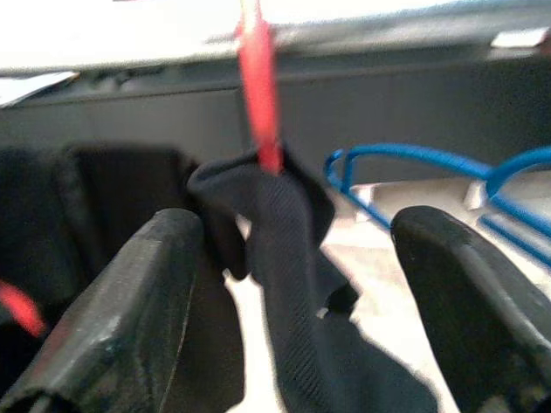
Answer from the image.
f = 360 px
1. Please compare pixel (399, 91) and pixel (153, 340) and say which is nearer to the camera.
Pixel (153, 340)
2. Tell me the distance from the viewpoint to pixel (119, 114). Round it.
Approx. 0.87 m
3. Please compare pixel (99, 127) and pixel (163, 271) and say which is nearer to the camera.
Pixel (163, 271)
4. Give the depth of pixel (442, 344) relative to the camera. Round it.
Approx. 0.07 m
